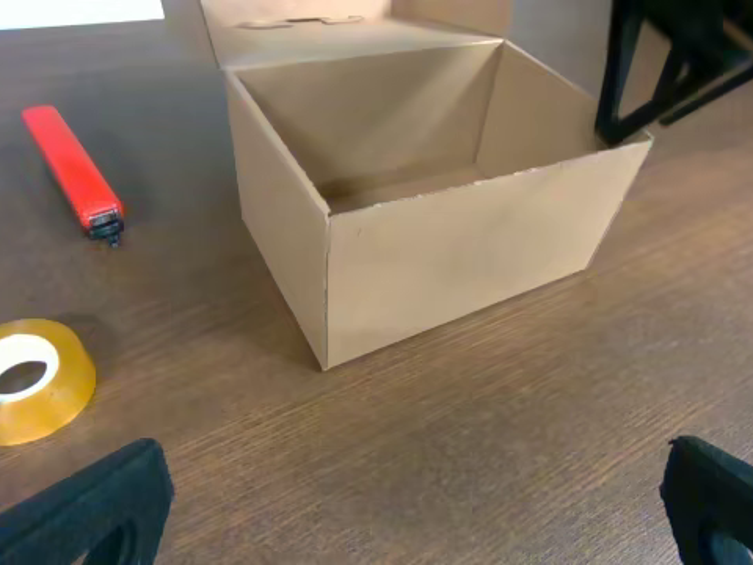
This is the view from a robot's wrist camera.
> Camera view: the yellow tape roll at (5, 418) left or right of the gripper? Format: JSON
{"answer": "left"}
